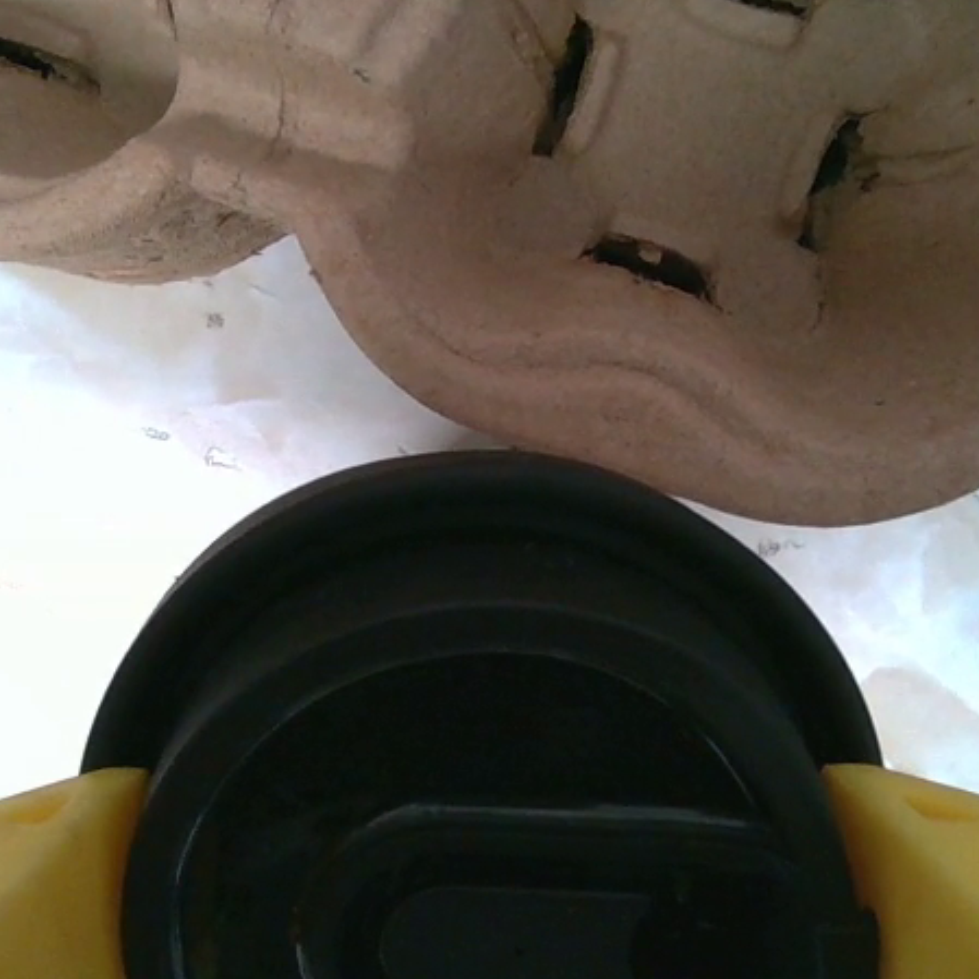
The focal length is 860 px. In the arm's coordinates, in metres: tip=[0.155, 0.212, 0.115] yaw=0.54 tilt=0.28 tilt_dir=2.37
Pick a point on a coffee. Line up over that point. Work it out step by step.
Coffee: at (480, 674)
Where the gripper would land: (485, 810)
Offset right in the image ≈ 0.000 m
Offset up in the image ≈ 0.020 m
Image right, in the arm's axes = (cos(yaw), sin(yaw)) = (cos(0.54), sin(0.54)) = (0.858, 0.514)
Image up, in the arm's axes = (-sin(yaw), cos(yaw)) = (-0.514, 0.858)
Move = offset right * image right + offset up * image up = 0.000 * (0.858, 0.514) + 0.020 * (-0.514, 0.858) = (-0.010, 0.017) m
Target = tip + move = (0.155, 0.212) + (-0.010, 0.017) = (0.145, 0.229) m
Length of the move = sqrt((-0.010)^2 + 0.017^2) = 0.01972 m
Lined up before the move (within 0.02 m)? 0.01972 < 0.02, so yes
